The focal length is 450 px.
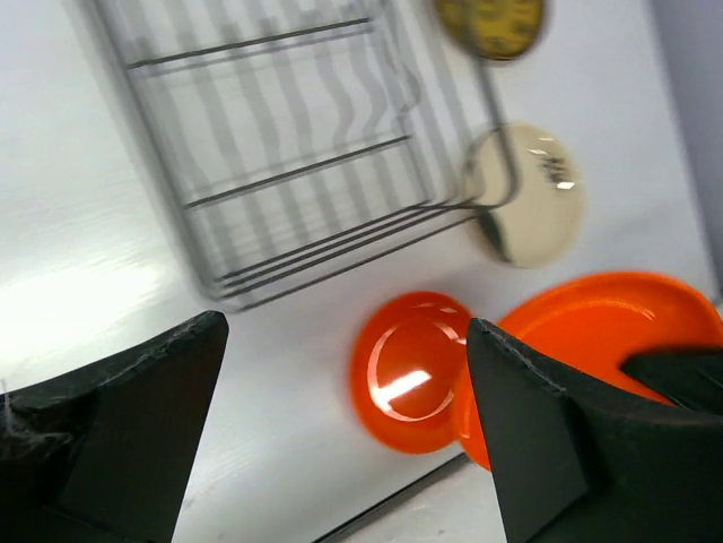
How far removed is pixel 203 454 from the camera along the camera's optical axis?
354 mm

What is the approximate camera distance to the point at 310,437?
38.8 cm

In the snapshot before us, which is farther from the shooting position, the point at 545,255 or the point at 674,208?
the point at 674,208

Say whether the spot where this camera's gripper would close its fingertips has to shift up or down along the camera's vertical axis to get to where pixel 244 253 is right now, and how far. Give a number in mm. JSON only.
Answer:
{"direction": "up", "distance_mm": 35}

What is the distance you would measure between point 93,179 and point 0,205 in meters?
0.060

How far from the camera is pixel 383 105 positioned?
16.64 inches

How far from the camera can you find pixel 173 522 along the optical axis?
0.113 m

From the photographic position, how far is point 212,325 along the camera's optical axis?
13.9cm

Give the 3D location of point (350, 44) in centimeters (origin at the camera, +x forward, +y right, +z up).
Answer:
(41.1, -1.0, 21.5)

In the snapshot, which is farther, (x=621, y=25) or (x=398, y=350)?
(x=621, y=25)

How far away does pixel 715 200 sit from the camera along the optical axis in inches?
24.60

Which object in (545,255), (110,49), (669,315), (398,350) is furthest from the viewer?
(545,255)

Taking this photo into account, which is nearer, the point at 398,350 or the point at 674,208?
the point at 398,350

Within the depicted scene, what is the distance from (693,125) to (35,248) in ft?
2.565

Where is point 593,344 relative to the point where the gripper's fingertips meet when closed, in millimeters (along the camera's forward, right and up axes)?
(94, 134, -21)

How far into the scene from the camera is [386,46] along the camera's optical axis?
1.396ft

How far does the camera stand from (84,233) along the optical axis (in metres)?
0.325

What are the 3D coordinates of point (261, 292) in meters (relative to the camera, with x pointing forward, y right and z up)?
(0.375, -0.084, -0.014)

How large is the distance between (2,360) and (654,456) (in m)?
0.381

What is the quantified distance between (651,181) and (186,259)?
0.573 m

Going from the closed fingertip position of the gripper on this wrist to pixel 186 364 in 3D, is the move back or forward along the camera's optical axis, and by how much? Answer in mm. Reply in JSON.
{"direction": "back", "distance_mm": 30}

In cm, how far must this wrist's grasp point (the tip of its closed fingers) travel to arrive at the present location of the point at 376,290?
26.7

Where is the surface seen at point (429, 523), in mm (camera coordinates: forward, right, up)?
(427, 66, -240)

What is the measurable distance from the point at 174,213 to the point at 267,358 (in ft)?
0.457

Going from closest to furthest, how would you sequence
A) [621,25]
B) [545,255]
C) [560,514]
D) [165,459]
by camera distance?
[560,514] → [165,459] → [545,255] → [621,25]

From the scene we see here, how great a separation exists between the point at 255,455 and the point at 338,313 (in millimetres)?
138

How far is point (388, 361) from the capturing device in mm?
414
